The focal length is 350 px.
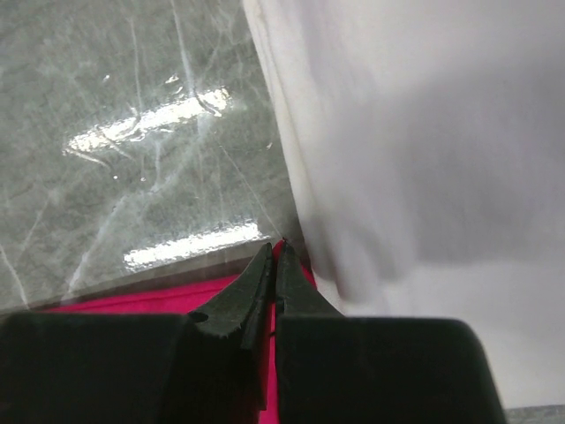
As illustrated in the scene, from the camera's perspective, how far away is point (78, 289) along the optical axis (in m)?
0.187

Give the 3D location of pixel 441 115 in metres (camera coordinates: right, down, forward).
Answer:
(0.053, -0.033, 0.121)

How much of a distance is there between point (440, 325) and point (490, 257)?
0.124 metres

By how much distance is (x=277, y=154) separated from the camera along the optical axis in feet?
0.487

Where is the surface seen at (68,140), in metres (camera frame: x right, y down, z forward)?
(-0.099, -0.031, 0.154)

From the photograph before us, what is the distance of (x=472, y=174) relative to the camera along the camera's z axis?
0.127 metres

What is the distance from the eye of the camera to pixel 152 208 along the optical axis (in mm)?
163

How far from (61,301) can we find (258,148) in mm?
145

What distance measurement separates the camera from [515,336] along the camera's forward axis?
147 mm

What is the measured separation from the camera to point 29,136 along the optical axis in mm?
155

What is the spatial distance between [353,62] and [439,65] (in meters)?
0.029

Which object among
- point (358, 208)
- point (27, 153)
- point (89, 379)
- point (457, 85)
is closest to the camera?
point (89, 379)

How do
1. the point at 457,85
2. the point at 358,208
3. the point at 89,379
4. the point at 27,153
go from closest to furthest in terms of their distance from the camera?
the point at 89,379, the point at 457,85, the point at 358,208, the point at 27,153

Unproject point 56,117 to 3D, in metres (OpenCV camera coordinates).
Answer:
(-0.102, -0.041, 0.150)

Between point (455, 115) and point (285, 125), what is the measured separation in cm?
6.2

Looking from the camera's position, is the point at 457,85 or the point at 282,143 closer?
the point at 457,85

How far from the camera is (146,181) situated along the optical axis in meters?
0.158

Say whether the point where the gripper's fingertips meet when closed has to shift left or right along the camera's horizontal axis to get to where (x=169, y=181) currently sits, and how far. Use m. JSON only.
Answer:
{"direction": "left", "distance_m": 0.050}

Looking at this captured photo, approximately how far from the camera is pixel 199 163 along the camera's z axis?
0.153 meters

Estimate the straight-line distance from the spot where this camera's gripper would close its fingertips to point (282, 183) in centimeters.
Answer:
3.1

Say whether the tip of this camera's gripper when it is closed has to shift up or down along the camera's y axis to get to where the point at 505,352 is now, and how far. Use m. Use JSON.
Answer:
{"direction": "down", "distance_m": 0.044}

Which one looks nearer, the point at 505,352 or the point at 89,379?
the point at 89,379

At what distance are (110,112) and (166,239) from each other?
0.205 feet

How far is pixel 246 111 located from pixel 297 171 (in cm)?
3.2

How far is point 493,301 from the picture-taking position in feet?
0.473

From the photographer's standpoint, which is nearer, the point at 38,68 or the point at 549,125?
the point at 549,125

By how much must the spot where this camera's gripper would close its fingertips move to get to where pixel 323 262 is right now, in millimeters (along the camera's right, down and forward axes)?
(20, 5, 4)
